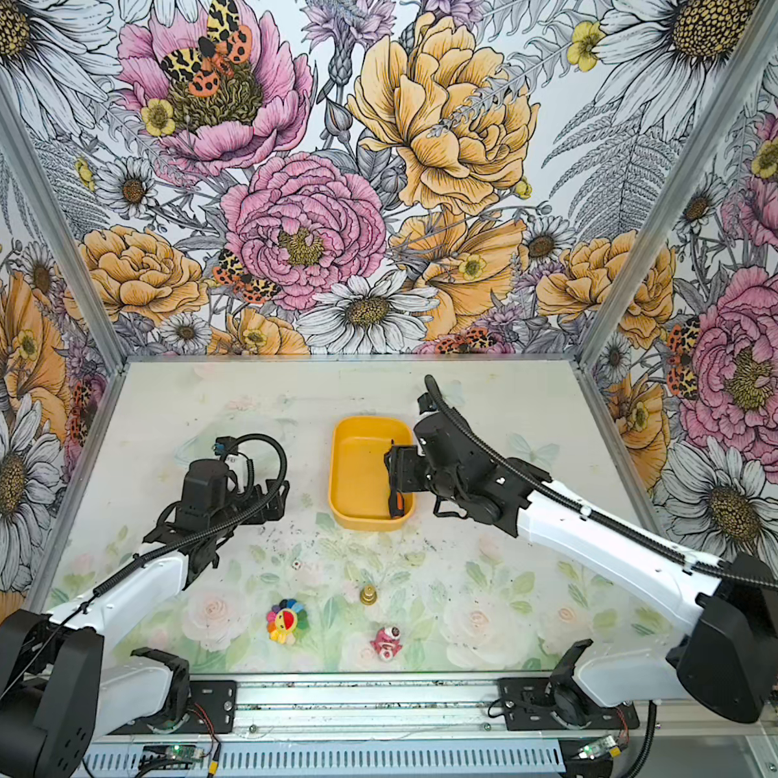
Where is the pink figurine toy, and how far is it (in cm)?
(387, 645), 77.4 cm
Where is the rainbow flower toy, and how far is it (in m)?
(287, 620), 0.825 m
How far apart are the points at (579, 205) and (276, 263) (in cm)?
62.6
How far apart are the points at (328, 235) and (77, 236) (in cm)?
51.8
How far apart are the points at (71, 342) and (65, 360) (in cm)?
4.9
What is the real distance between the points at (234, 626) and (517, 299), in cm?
92.0
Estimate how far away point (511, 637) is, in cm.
82.8
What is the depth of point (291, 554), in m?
0.913
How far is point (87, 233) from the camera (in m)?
1.013
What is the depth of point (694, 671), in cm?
44.8
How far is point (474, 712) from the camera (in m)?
0.774
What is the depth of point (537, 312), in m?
1.183
